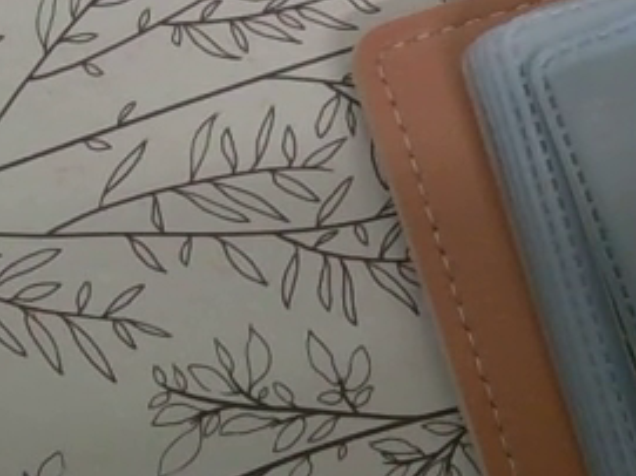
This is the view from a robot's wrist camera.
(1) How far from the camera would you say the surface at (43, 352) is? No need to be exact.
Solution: 11 centimeters
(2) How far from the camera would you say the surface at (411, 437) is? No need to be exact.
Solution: 11 centimeters
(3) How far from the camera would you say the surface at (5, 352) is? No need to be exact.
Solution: 11 centimeters
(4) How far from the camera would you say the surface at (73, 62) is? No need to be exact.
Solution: 11 centimeters
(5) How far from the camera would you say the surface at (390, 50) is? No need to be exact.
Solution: 11 centimeters
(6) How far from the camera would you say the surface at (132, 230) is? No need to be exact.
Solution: 11 centimeters
